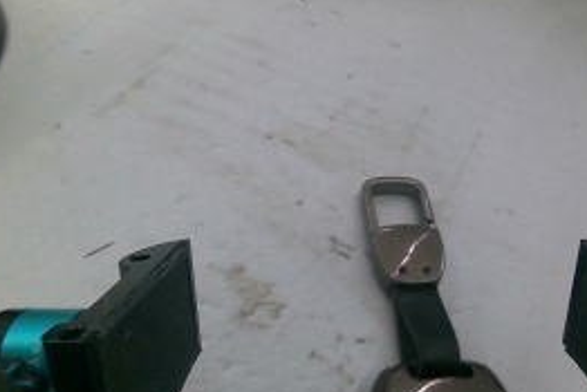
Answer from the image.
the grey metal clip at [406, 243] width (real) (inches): 0.8
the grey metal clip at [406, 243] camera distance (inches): 5.7
